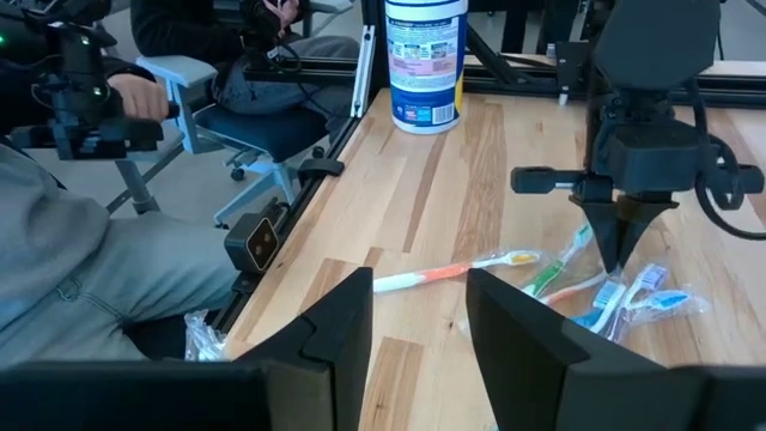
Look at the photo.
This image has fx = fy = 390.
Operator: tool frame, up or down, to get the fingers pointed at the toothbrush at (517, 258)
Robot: down
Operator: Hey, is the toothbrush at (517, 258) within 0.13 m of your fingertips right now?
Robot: no
